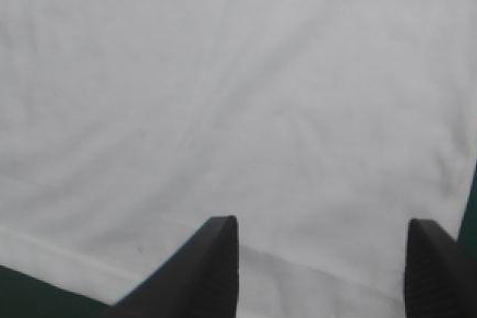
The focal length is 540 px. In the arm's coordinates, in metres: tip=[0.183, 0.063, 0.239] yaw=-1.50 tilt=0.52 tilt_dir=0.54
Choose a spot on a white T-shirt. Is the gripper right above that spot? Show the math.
White T-shirt: at (269, 51)
Spot straight below the gripper: (392, 208)
Offset right in the image ≈ -0.067 m
Offset up in the image ≈ 0.082 m
Image right, in the arm's axes = (cos(yaw), sin(yaw)) = (cos(-1.50), sin(-1.50)) = (0.071, -0.997)
Image up, in the arm's axes = (-sin(yaw), cos(yaw)) = (0.997, 0.071)
Move = offset right · image right + offset up · image up = -0.067 · (0.071, -0.997) + 0.082 · (0.997, 0.071) = (0.077, 0.073) m
Target = tip + move = (0.183, 0.063) + (0.077, 0.073) = (0.260, 0.136) m
Length of the move = √(0.077² + 0.073²) = 0.106 m
Lined up (within 0.02 m)? 0.106 ≥ 0.02, so no
